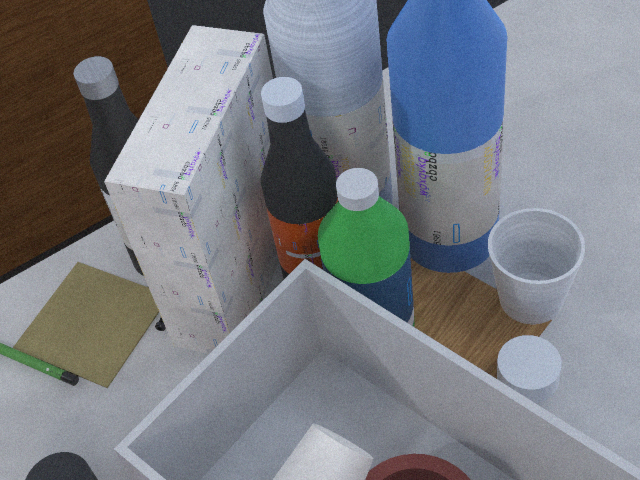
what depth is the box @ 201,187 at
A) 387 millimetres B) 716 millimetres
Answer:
B
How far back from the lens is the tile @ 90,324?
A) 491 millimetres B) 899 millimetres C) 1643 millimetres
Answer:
B
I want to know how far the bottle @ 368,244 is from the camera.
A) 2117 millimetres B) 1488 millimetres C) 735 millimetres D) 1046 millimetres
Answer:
C
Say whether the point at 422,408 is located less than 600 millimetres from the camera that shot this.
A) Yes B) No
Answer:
B
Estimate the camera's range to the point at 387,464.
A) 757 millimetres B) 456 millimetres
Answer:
A
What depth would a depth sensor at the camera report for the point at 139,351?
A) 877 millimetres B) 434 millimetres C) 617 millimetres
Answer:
A
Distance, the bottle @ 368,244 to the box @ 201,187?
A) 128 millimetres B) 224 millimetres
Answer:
A
